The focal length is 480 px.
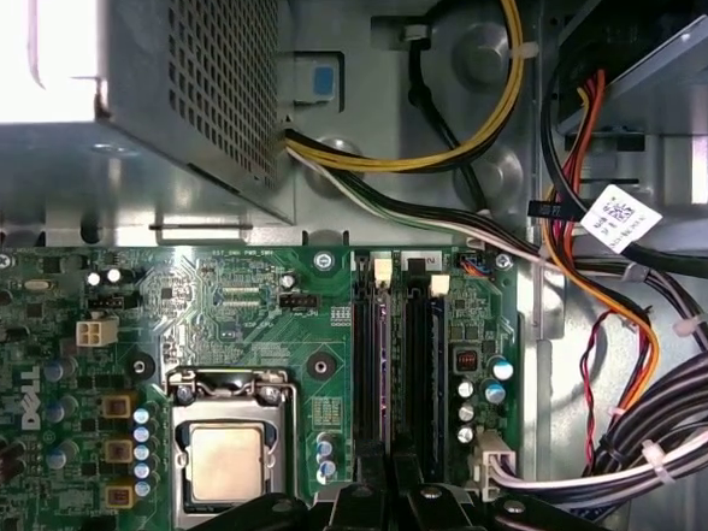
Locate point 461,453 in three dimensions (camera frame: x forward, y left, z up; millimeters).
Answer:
(184, -42, -73)

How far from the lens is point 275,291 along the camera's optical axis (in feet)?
0.642

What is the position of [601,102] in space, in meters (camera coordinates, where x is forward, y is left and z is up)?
(0.152, -0.079, 0.052)

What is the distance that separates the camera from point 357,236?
204 millimetres

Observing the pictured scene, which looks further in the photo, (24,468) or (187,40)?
(24,468)

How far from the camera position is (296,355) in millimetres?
195

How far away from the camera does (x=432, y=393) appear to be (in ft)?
0.598

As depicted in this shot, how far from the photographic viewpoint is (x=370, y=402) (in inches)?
7.42

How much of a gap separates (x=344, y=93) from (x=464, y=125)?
0.173ft

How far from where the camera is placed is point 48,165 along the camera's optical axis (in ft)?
0.257

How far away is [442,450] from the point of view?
181mm

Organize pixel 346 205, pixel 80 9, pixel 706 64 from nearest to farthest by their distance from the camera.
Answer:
pixel 80 9 < pixel 706 64 < pixel 346 205

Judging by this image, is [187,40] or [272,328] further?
[272,328]

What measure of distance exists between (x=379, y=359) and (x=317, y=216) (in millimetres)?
66

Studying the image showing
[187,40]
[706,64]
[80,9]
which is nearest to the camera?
[80,9]

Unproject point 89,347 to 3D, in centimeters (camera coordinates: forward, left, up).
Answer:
(19.6, 10.9, -3.4)

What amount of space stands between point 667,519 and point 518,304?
0.121 m

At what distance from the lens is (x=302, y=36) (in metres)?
0.206

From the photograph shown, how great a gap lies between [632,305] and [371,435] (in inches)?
4.33

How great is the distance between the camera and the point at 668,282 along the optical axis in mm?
158

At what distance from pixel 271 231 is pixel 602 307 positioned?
14.5cm

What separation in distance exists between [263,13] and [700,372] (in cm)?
16.5

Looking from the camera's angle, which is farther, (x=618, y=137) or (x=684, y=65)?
(x=618, y=137)
